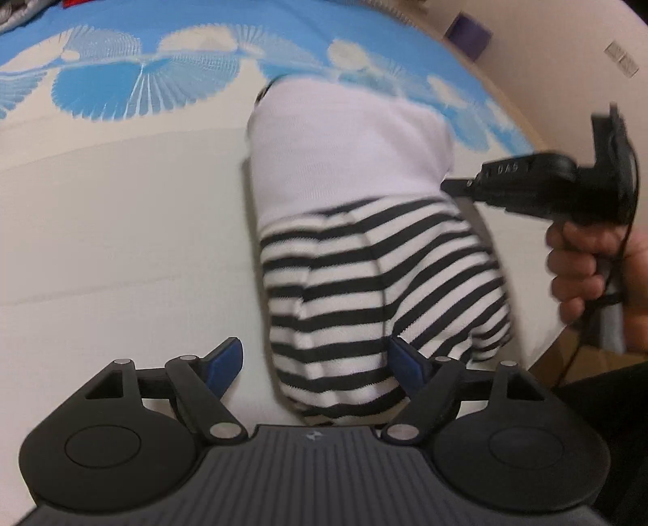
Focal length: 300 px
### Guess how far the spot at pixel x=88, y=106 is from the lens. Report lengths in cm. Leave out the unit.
23.4

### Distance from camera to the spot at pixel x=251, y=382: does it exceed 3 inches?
yes

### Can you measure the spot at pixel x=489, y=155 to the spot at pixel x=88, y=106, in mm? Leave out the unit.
688

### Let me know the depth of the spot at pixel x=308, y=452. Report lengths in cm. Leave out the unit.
5.4

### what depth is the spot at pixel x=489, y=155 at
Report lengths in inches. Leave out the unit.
20.4

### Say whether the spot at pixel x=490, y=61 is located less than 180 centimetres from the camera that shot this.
yes

